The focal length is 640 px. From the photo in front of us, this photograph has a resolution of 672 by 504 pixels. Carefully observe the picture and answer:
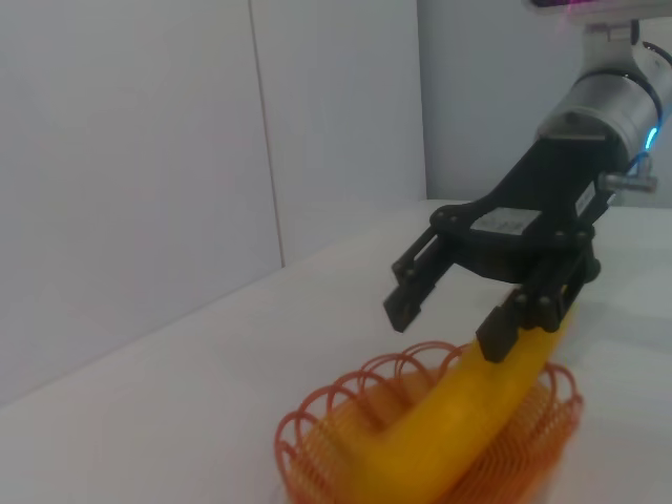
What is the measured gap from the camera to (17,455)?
411 millimetres

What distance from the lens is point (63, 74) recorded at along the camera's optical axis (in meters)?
0.486

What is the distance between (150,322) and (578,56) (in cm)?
61.0

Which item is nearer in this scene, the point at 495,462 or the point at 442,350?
the point at 495,462

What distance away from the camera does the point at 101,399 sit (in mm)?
472

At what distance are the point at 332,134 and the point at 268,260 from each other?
0.181m

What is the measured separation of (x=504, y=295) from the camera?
1.904 ft

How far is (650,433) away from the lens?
14.30 inches

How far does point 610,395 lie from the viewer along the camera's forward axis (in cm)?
40.5

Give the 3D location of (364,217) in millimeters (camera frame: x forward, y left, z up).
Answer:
(851, -48, 49)

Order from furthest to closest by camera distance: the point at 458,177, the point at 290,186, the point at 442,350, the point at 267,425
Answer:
the point at 458,177, the point at 290,186, the point at 442,350, the point at 267,425

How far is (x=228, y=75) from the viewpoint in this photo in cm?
62.3

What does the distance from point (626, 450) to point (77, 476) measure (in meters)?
0.313

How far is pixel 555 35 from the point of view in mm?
817

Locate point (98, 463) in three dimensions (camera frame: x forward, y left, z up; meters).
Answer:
(0.393, 0.140, -0.127)

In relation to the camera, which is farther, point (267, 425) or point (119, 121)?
point (119, 121)

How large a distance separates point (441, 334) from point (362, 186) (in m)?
0.360

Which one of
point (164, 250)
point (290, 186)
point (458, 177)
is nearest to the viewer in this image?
point (164, 250)

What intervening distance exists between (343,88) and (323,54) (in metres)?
0.055

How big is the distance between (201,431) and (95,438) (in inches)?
2.78

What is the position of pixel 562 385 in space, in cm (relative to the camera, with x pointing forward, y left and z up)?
(42.0, -15.2, -8.5)

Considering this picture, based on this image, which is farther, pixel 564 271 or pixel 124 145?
pixel 124 145

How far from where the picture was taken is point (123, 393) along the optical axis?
1.568ft
